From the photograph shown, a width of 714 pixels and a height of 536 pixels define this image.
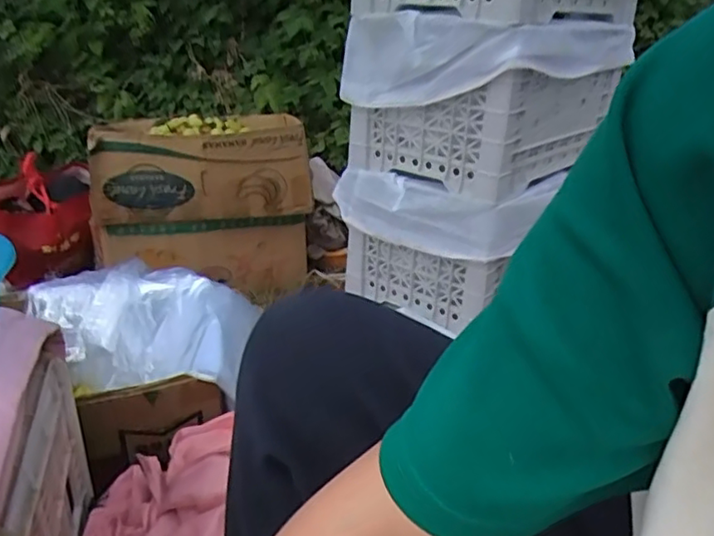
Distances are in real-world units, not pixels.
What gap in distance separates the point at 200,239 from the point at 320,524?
4.561ft

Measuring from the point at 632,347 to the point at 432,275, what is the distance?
2.668 feet

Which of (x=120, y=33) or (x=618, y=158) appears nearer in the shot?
(x=618, y=158)

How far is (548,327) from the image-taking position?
22.7 cm

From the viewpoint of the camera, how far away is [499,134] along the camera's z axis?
851 millimetres

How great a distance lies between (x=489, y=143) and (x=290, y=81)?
1.503 metres

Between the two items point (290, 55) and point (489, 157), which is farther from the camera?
point (290, 55)

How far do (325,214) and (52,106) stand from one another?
105.4 cm

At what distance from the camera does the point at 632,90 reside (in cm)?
20.8

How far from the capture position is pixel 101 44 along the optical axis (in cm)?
205.6

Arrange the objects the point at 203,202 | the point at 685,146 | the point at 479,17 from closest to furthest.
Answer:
the point at 685,146 → the point at 479,17 → the point at 203,202

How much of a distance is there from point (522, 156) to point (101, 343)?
2.619 ft

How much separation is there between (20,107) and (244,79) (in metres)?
0.774

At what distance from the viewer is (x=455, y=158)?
3.013ft

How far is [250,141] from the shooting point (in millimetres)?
1481

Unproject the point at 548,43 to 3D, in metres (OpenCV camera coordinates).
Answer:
(0.264, -0.309, 0.846)

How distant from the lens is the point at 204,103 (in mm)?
2192

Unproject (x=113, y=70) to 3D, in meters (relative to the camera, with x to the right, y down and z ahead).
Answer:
(-0.846, -0.687, 2.138)

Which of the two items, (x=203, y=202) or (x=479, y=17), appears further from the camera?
(x=203, y=202)

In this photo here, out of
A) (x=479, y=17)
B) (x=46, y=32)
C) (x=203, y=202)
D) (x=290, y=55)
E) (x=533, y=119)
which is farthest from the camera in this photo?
(x=290, y=55)

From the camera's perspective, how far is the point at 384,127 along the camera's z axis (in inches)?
39.23

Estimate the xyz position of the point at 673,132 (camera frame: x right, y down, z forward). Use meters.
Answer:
(0.099, -0.043, 0.192)

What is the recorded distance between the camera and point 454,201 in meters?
0.928
